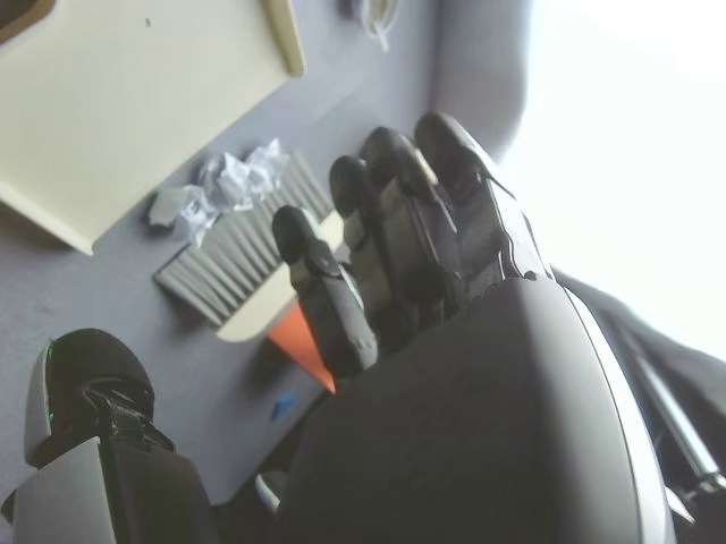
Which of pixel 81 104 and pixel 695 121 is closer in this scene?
pixel 81 104

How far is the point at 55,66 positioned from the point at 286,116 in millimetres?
141

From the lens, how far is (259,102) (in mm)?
253

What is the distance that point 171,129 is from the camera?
217mm

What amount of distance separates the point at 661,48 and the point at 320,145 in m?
0.302

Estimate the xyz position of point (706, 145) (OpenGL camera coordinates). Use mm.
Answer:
(297, 135, -342)

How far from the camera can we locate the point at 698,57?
300mm

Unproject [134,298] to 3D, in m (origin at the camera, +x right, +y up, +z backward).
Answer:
(-0.180, -0.006, -0.263)

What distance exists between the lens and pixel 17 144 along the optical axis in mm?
163

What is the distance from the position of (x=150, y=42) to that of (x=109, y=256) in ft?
0.415

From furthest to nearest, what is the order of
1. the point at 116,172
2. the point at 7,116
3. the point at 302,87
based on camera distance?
the point at 302,87
the point at 116,172
the point at 7,116

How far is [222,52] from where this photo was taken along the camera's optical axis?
0.216m

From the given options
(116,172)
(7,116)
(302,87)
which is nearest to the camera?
(7,116)

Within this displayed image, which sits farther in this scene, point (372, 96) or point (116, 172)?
point (372, 96)

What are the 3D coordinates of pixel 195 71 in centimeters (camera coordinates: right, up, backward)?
(-10.9, 12.3, -20.9)

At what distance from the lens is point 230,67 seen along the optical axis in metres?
0.224

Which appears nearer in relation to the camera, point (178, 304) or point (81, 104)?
point (81, 104)

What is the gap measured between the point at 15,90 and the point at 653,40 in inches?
17.03

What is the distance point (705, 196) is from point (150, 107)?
0.484 metres

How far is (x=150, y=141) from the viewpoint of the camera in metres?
0.211

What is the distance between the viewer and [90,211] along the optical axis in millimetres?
206

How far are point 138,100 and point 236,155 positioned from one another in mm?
72

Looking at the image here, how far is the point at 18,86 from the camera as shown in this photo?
0.502ft
